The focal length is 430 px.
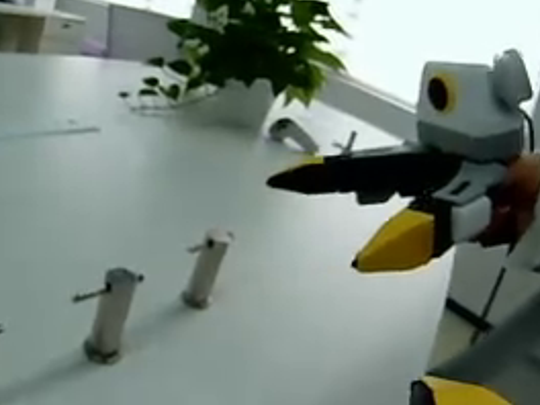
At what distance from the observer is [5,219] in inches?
13.33

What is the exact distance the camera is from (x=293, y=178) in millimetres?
294

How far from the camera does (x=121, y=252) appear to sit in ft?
1.222

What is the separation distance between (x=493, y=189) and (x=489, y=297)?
2350 millimetres

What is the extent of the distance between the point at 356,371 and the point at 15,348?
0.878 ft

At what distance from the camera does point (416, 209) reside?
225 millimetres

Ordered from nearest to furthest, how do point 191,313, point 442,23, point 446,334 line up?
point 191,313 → point 446,334 → point 442,23

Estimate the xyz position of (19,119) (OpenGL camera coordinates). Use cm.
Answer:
(-37.3, 12.9, -56.9)

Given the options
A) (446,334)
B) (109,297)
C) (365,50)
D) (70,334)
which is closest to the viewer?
(109,297)

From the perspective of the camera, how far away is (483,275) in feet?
7.549

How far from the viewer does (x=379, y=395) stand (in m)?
0.327

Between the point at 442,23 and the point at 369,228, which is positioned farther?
the point at 442,23

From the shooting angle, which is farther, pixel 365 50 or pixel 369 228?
pixel 365 50

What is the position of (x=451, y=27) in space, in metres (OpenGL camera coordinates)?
(1.119, 0.986, -2.259)

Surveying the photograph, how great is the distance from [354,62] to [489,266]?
144.8cm

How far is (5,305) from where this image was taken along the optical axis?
0.254 metres

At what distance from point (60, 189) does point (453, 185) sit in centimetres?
38.6

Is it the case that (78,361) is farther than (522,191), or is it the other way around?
(522,191)

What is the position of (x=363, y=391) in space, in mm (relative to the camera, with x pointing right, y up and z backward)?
(82, -150, -325)

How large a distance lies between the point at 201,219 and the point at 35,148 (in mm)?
242

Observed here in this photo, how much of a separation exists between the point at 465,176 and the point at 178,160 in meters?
0.475

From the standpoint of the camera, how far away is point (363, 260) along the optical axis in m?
0.206

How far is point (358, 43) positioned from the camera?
2540mm
